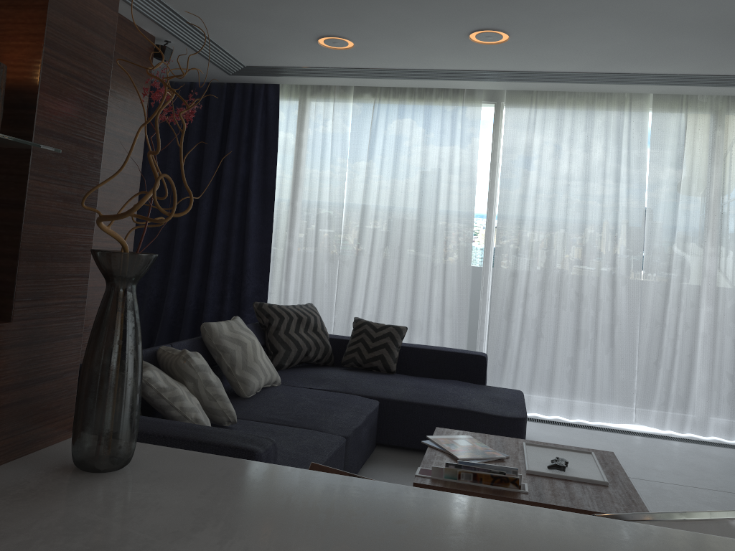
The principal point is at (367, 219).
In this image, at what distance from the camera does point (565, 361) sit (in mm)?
4934

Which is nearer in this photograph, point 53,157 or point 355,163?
point 53,157

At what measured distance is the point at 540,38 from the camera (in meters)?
3.91

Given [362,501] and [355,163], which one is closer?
[362,501]

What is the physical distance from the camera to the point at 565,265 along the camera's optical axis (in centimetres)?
496

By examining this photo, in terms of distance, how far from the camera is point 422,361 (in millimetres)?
4542

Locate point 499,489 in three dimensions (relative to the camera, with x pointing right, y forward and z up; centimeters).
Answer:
(47, 225, -96)

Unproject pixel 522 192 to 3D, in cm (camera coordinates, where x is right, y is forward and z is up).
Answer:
(122, 502, 21)

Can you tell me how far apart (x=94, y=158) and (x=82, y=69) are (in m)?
0.15

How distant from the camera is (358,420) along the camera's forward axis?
10.5 ft

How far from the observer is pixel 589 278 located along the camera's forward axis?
195 inches

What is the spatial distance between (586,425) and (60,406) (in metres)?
4.44

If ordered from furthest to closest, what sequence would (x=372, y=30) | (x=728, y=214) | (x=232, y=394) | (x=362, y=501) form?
1. (x=728, y=214)
2. (x=372, y=30)
3. (x=232, y=394)
4. (x=362, y=501)

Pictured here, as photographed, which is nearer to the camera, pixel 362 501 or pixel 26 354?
pixel 362 501

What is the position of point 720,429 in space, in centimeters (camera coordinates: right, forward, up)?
(260, 467, -155)

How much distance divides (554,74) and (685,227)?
1543 millimetres

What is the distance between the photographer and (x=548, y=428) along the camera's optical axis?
15.0ft

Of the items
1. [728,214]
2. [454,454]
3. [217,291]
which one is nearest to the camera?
[454,454]

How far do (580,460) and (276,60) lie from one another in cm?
349

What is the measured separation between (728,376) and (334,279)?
3.09 metres

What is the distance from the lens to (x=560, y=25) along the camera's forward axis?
368cm

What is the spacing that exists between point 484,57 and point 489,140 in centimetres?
108

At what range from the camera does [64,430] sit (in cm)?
111
